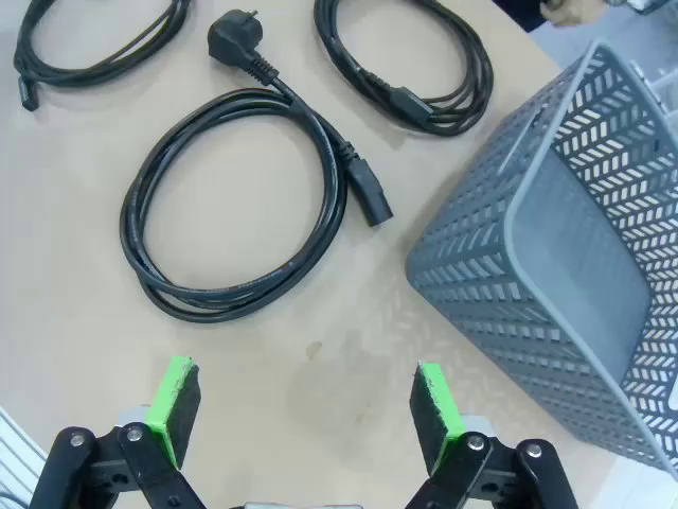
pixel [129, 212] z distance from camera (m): 0.186
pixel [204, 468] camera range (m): 0.197
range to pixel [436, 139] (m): 0.236
